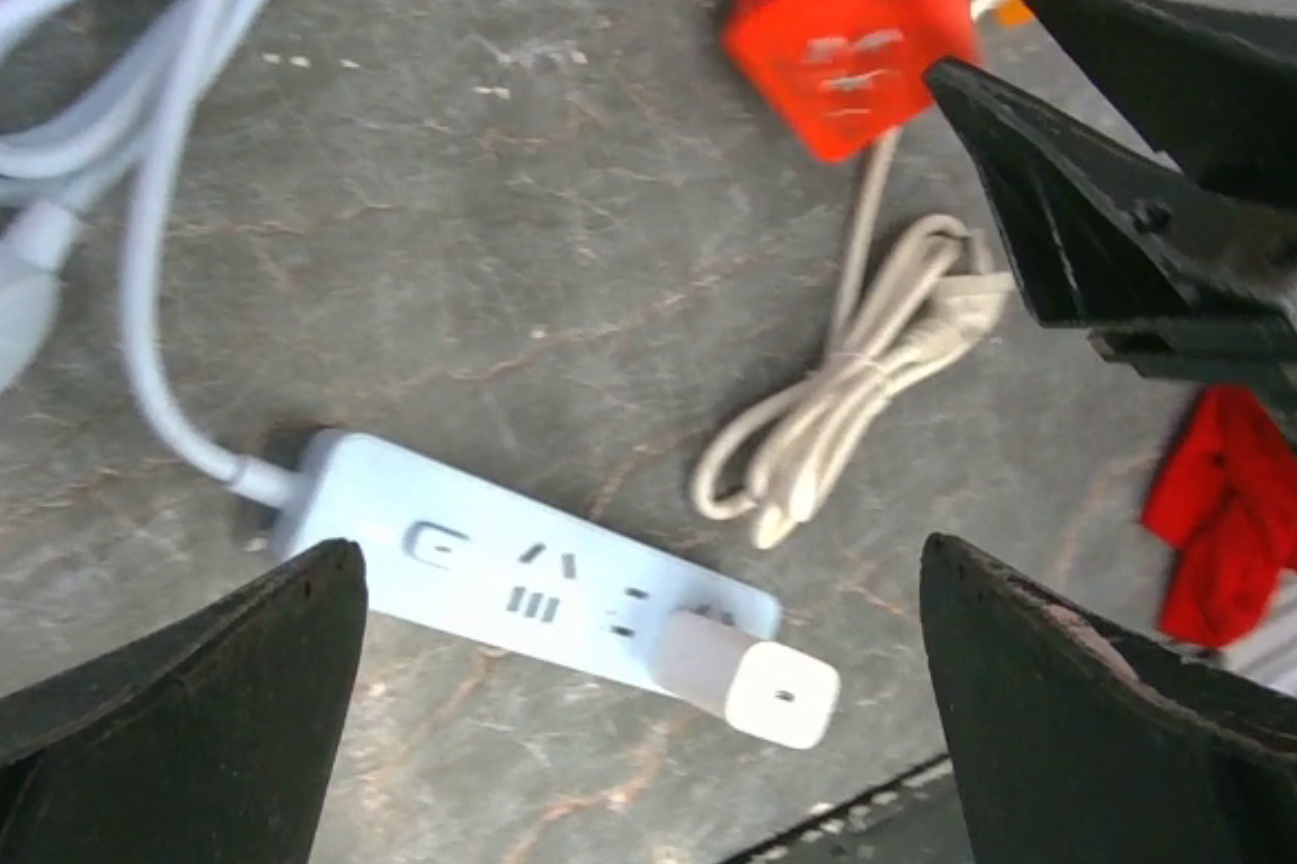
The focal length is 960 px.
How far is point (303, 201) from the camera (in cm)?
26.3
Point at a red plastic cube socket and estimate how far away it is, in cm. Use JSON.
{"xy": [847, 21], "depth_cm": 31.1}
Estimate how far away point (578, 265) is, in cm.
31.6
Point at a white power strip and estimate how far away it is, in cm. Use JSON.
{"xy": [494, 567], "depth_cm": 27.7}
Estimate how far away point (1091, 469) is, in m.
0.509
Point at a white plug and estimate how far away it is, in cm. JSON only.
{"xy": [756, 682], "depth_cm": 28.4}
